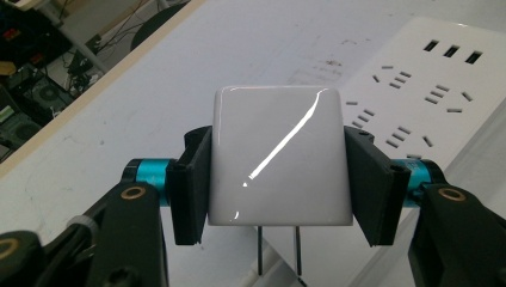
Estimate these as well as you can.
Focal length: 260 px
Along the image's horizontal, which way should someone push the glossy white plug adapter to move it toward the power strip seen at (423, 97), right or left?
A. left
B. right

B

With the gripper at the image centre, which of its sides is less likely to bump the power strip, left or right?
A. left
B. right

A

Suppose the power strip and the glossy white plug adapter traded spots. Would the power strip then be nearer the camera than the glossy white plug adapter?
A. yes
B. no

A

If a flash went off at the camera, which object would its light reach last, the power strip or the glossy white plug adapter?
A. the glossy white plug adapter
B. the power strip

B

